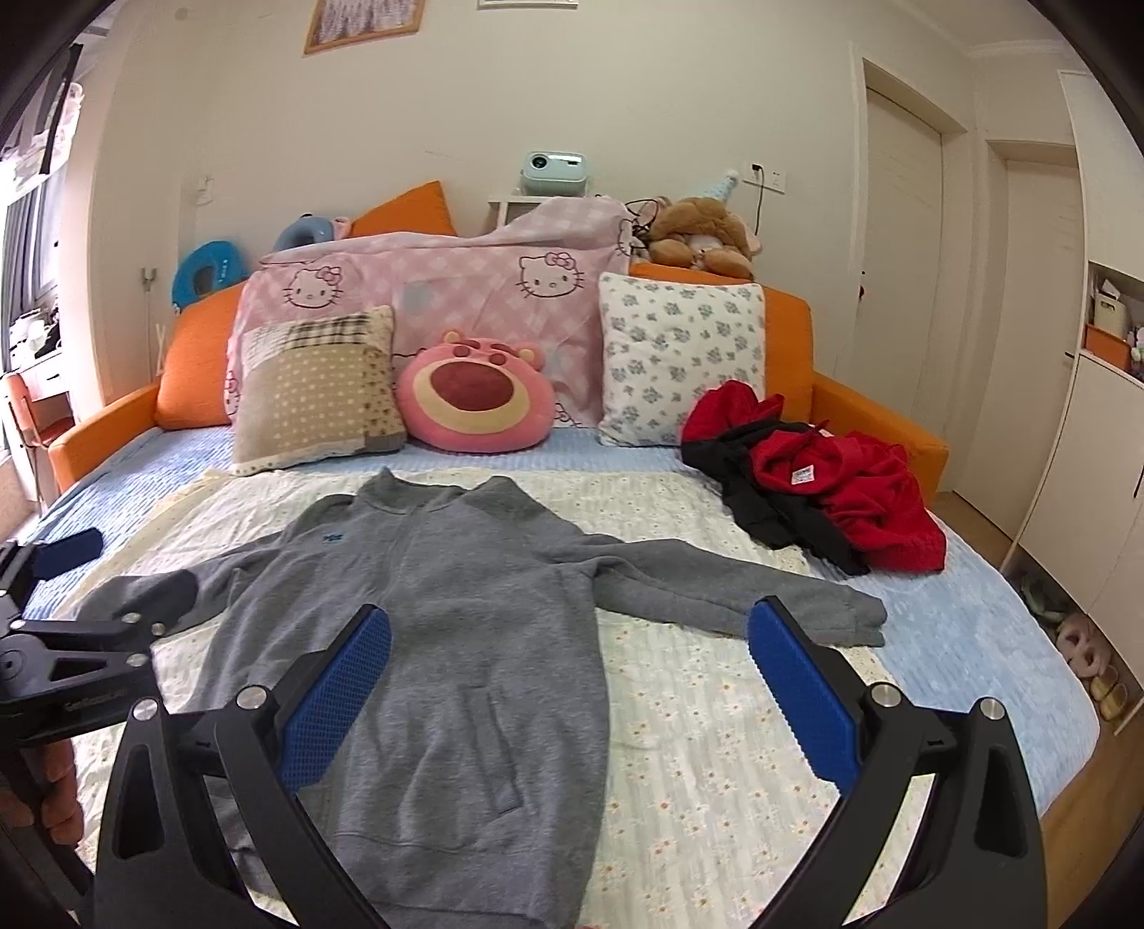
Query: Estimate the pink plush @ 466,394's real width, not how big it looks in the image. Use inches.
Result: about 13.6 inches
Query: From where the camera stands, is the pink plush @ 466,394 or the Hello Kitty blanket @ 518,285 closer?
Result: the pink plush
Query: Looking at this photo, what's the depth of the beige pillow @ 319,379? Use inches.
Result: about 30.6 inches
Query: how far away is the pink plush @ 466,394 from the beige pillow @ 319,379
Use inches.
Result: about 12.4 inches
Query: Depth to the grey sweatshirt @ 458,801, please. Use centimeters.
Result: about 26.1 centimeters
